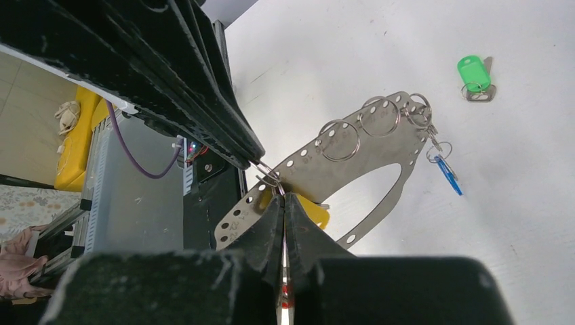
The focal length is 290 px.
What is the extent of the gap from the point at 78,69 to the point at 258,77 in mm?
455

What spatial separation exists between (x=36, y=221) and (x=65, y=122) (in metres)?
0.90

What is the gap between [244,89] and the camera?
54.0 cm

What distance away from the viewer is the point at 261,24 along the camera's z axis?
1.898 feet

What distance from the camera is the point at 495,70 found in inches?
11.77

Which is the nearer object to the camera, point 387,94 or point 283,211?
point 283,211

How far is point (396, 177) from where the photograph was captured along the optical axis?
322 mm

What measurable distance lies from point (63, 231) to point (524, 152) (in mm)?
1042

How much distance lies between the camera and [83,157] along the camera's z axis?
219.5 cm

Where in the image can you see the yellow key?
[316, 214]

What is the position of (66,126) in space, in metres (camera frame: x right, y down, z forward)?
(-1.880, -0.325, 2.465)

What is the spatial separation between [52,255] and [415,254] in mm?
938

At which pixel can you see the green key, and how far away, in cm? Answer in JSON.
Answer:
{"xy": [472, 72], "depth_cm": 30.3}

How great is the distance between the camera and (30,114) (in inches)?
93.81

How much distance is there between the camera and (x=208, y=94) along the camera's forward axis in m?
0.12

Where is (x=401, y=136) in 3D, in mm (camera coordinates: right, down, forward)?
(68, -17, 176)

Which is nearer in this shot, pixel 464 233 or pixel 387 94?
pixel 464 233

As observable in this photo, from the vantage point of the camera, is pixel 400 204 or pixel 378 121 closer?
pixel 378 121

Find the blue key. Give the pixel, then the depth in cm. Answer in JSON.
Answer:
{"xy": [448, 175], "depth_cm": 28.8}

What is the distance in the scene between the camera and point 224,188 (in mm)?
477
